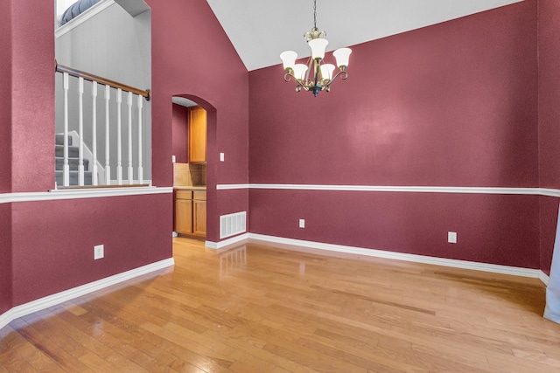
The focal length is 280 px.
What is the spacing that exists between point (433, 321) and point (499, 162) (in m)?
1.88

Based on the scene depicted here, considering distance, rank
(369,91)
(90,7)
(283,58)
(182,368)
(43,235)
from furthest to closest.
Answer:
1. (90,7)
2. (369,91)
3. (283,58)
4. (43,235)
5. (182,368)

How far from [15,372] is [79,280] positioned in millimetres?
973

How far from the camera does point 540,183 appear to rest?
2650 millimetres

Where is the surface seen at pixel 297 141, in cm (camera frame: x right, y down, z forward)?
(25, -66, 398)

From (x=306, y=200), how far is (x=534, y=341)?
265cm

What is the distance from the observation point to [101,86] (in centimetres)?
406

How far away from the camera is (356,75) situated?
11.5 feet

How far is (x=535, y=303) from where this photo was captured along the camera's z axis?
217 cm

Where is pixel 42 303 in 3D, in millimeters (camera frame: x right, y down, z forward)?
(-1768, 872, 2053)

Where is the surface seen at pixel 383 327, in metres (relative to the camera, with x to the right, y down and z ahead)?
(0.69, 0.93, 1.83)

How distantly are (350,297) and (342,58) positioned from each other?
2.04m

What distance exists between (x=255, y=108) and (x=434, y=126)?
8.19 ft

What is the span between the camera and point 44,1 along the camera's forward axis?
204 centimetres

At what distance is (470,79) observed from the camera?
2.91m

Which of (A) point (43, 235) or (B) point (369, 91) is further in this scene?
(B) point (369, 91)

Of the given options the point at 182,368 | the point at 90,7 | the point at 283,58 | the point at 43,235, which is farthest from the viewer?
the point at 90,7

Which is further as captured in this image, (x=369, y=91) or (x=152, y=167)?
(x=369, y=91)

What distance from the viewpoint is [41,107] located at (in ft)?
6.72

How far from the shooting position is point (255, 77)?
4281 millimetres

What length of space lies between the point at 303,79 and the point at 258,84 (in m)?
1.70

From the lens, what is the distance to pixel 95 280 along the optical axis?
241 cm
